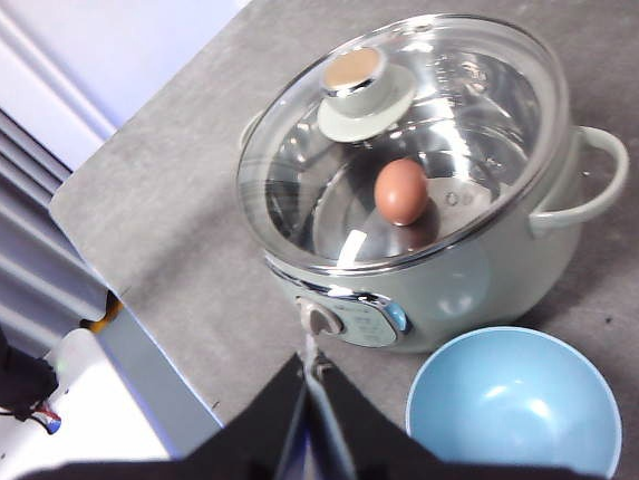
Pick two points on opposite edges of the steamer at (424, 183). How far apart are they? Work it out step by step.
Physical size: about 22.8 cm
Endpoints: (282, 288), (565, 80)
Apparent size = sqrt((565 - 282)^2 + (288 - 80)^2) = 351 px
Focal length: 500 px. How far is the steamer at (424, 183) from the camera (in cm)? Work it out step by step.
Depth = focal length * physical size / apparent size = 500 * 22.8 / 351 = 32.5 cm
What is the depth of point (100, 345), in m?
0.573
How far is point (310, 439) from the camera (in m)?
0.114
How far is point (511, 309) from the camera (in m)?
0.346
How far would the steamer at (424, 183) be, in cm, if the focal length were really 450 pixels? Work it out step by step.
Depth = focal length * physical size / apparent size = 450 * 22.8 / 351 = 29.2 cm
